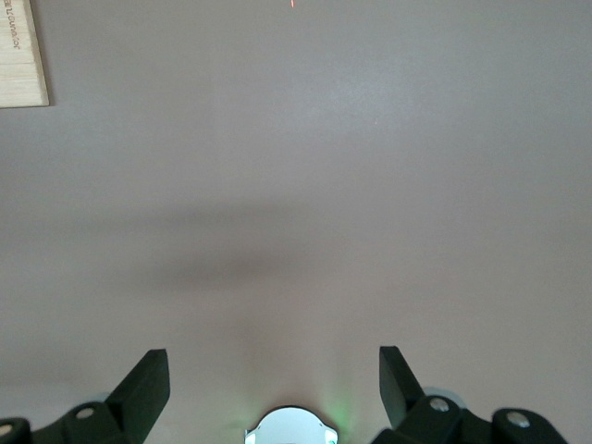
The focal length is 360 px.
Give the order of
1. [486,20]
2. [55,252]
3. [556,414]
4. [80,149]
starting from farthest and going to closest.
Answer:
[556,414] → [55,252] → [80,149] → [486,20]

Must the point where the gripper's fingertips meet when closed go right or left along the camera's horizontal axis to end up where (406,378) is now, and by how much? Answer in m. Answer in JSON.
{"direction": "right", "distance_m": 0.047}

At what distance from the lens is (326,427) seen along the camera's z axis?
0.73 m

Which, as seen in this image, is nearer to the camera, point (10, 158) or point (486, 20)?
point (486, 20)

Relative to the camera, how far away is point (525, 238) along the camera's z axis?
2.073 ft

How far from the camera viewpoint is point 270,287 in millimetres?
658

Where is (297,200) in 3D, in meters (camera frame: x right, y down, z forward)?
(-0.002, -0.040, 0.620)

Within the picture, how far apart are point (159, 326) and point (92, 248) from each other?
0.19m

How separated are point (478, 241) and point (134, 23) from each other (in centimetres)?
67.9

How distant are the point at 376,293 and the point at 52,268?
598 mm

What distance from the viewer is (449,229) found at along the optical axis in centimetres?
63.0

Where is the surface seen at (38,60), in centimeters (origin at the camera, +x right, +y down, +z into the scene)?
(-41.7, -26.1, 56.9)

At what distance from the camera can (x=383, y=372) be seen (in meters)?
0.14

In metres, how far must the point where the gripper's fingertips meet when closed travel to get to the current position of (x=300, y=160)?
0.47

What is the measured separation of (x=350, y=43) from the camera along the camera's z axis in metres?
0.56

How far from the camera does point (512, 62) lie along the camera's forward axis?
565 mm

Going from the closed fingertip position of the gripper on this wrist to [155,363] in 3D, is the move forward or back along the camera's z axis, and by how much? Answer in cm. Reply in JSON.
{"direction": "back", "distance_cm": 2.7}

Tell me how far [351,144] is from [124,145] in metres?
0.38

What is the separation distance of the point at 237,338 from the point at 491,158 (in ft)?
1.83

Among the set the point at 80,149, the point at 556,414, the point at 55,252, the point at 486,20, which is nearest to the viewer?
the point at 486,20

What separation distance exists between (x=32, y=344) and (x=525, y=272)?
94.3 centimetres

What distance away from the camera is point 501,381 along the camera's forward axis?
0.70 meters

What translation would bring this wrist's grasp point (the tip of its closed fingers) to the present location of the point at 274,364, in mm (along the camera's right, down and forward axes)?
(-36, 216, 532)

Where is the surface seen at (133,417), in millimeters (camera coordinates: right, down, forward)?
(-55, 65, 118)

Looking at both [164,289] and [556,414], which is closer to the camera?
[164,289]

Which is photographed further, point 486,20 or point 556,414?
point 556,414

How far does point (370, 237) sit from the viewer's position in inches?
24.98
